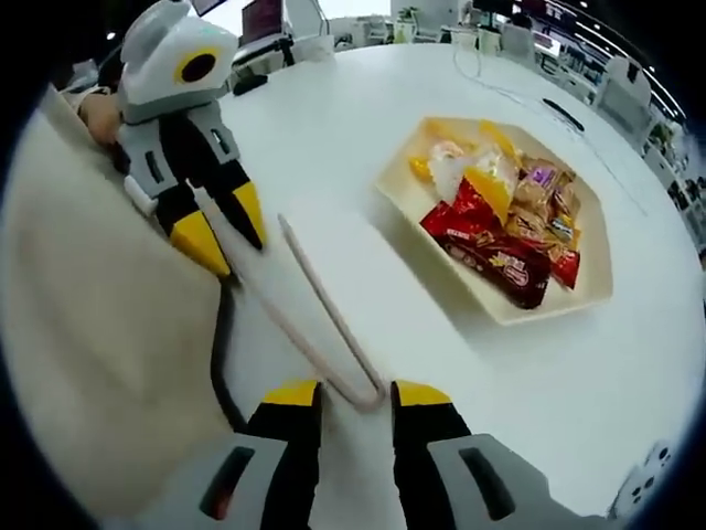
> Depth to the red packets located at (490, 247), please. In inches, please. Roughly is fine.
Around 5 inches.
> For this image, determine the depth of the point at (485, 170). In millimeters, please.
Somewhere near 129 millimeters.
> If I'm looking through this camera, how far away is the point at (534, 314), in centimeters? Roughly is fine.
That's 10 centimeters.
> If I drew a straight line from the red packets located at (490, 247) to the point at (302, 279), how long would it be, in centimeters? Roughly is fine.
roughly 13 centimeters
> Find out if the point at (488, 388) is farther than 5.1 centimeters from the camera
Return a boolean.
True
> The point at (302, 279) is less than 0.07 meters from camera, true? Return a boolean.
False
